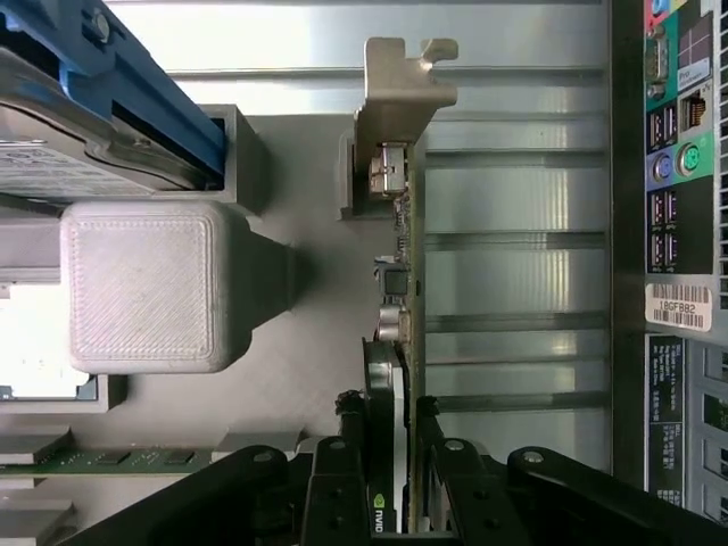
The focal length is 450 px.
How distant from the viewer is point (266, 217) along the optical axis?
0.693 feet

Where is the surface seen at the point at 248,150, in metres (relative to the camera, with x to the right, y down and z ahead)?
(-0.048, -0.053, 0.186)

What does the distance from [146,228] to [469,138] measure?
17.8 cm

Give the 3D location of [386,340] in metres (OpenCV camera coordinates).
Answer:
(0.008, 0.021, 0.151)

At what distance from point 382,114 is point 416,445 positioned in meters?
0.092

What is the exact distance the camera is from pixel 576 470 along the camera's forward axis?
96mm

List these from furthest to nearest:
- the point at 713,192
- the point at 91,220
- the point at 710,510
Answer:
the point at 710,510 > the point at 713,192 > the point at 91,220

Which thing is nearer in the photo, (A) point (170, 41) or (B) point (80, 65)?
(B) point (80, 65)

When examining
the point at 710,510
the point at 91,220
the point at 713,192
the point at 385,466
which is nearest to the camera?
the point at 91,220

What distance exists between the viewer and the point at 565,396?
21.8cm

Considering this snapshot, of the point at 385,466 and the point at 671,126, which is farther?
the point at 671,126

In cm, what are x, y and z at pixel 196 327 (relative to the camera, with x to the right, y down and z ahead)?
(-2.6, 0.8, 7.1)

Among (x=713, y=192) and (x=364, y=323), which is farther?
(x=364, y=323)

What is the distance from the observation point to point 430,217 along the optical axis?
0.711ft

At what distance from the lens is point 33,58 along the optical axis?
75mm

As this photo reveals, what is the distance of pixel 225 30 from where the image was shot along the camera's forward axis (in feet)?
0.700

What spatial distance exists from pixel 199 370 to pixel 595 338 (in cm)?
20.1

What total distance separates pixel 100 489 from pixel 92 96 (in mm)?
198

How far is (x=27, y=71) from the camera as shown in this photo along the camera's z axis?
0.252ft

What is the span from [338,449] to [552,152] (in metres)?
0.177

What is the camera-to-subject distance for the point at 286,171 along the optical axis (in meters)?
0.211

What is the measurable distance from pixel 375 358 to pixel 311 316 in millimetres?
74

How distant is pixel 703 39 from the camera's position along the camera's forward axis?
0.543 feet
